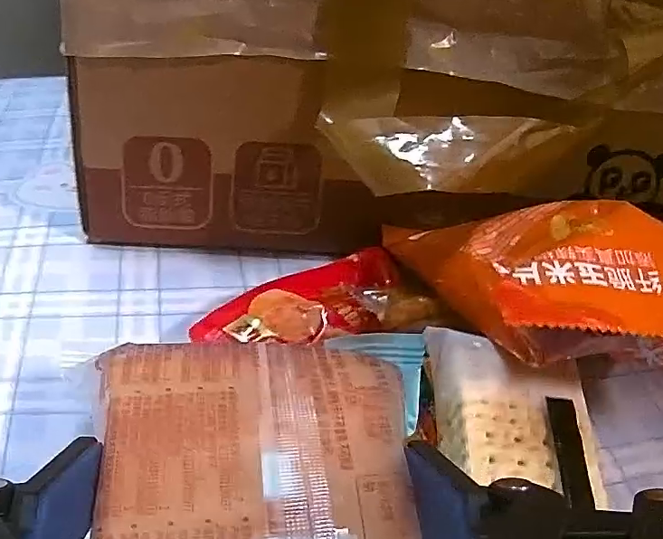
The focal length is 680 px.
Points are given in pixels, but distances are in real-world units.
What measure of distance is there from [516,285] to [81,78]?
175mm

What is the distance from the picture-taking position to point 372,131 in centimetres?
24.4

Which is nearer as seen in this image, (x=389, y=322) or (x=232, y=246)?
(x=389, y=322)

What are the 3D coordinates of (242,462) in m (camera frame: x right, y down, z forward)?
(-0.018, 0.040, 0.136)

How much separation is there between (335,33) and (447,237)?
8.5 centimetres

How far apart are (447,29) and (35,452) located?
8.06 inches

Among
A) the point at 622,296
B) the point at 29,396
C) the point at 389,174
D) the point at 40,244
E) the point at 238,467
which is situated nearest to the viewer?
the point at 238,467

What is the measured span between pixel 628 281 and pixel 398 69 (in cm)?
11.6

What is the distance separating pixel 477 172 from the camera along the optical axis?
0.238 meters

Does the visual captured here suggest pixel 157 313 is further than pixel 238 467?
Yes

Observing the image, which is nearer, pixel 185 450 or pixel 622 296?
pixel 185 450

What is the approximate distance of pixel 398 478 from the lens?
137mm

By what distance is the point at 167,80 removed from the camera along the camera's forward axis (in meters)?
0.243

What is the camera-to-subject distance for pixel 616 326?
0.544 ft

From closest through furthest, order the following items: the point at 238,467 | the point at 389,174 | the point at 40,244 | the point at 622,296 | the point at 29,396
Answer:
the point at 238,467, the point at 622,296, the point at 29,396, the point at 389,174, the point at 40,244

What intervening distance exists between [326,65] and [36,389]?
15.7 centimetres

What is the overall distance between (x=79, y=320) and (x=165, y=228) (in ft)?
0.193

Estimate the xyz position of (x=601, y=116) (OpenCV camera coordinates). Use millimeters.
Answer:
(113, -64, 261)

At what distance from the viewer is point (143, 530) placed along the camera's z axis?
0.120 metres

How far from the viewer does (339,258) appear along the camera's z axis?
0.301 metres

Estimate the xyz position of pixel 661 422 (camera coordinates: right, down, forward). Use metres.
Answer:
(0.131, 0.058, 0.237)

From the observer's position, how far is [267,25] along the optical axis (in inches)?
9.19

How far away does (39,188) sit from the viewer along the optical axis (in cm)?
32.7
